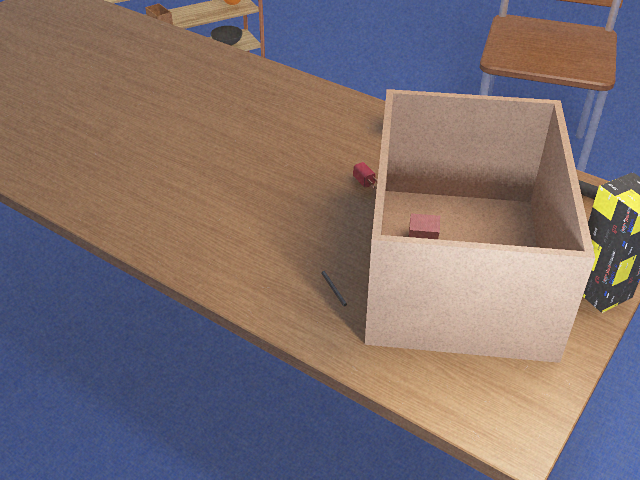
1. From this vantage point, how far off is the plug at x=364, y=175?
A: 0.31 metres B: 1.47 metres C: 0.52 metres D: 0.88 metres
B
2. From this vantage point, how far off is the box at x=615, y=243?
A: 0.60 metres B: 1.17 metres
B
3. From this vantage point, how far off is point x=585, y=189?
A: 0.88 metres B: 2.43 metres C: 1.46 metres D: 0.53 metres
C
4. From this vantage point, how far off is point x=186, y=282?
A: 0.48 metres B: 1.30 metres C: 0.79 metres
B
